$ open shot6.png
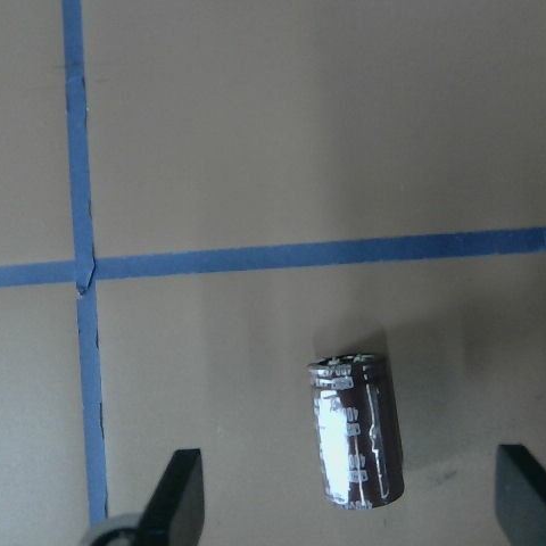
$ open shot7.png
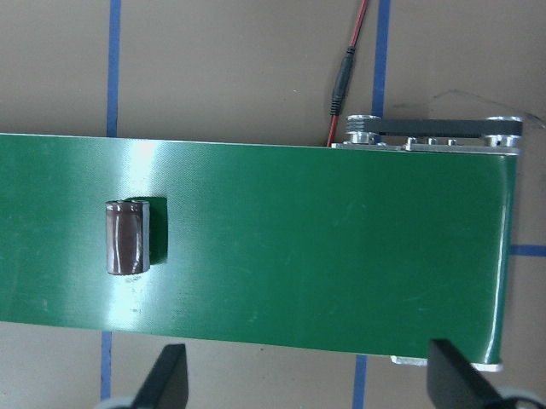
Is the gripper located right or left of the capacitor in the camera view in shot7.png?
right

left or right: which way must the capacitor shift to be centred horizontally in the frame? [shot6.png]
left

